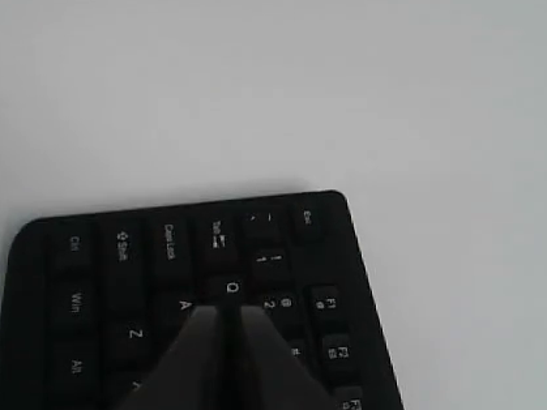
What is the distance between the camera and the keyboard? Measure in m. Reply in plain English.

Estimated at 0.246 m.

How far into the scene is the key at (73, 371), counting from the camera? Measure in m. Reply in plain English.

Depth: 0.228 m.

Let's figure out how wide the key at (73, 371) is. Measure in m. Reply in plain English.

It measures about 0.017 m.

